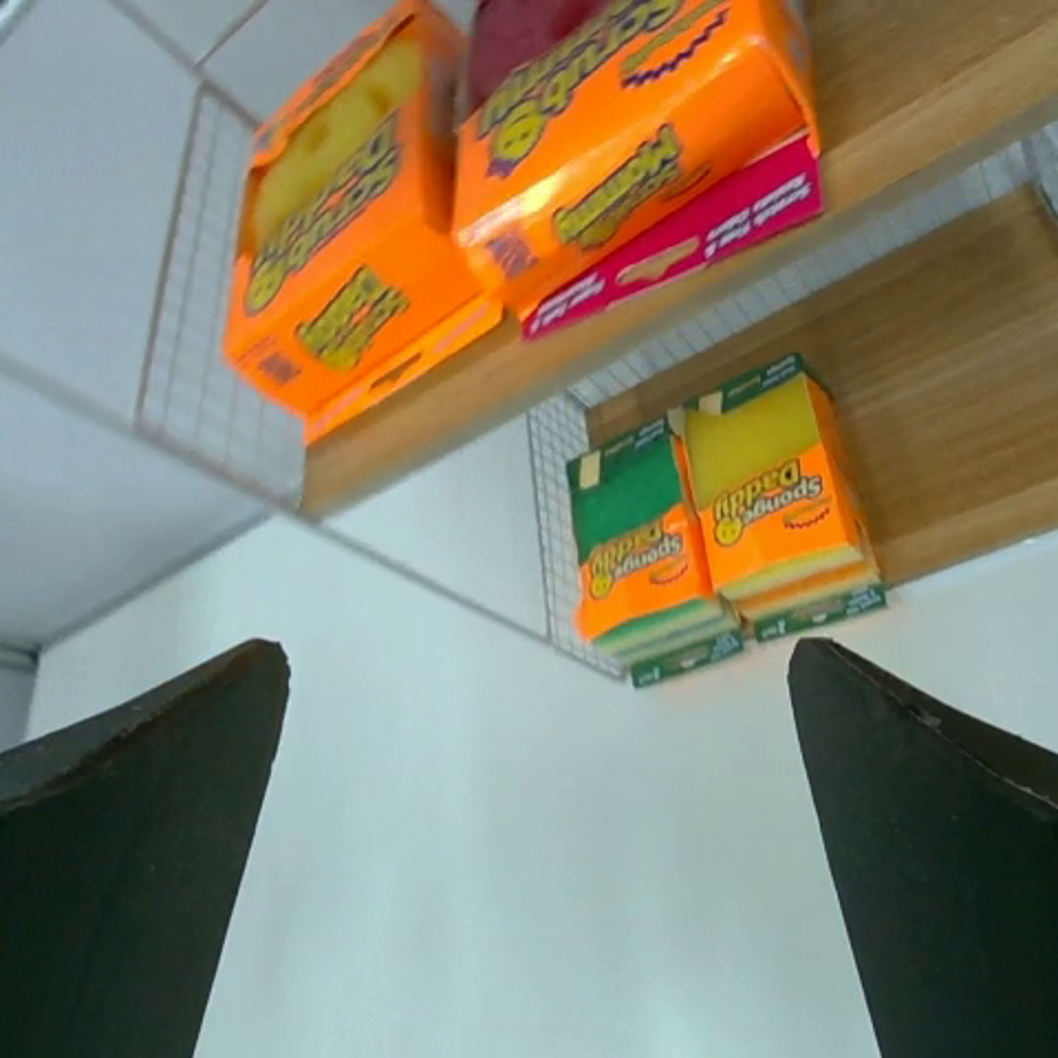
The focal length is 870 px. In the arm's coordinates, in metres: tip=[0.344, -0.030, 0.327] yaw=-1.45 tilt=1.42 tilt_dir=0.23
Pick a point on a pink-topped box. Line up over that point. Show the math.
Pink-topped box: pixel (768, 197)
Going straight down, the gripper lands at: (939, 878)
Gap right in the image ≈ 0.042 m (measured parallel to the ground, though from here the point appears left of the landing spot)
Gap up in the image ≈ 0.138 m
Image right, in the arm's axes = (cos(yaw), sin(yaw)) = (cos(-1.45), sin(-1.45)) = (0.121, -0.993)
Image up, in the arm's axes = (-sin(yaw), cos(yaw)) = (0.993, 0.121)
Move = gap right × image right + gap up × image up = 0.042 × (0.121, -0.993) + 0.138 × (0.993, 0.121) = (0.142, -0.025) m
Target = tip + move = (0.344, -0.030) + (0.142, -0.025) = (0.486, -0.055) m
Distance to move = √(0.142² + (-0.025)²) = 0.144 m
Already lined up (within 0.02 m)? 0.144 ≥ 0.02, so no
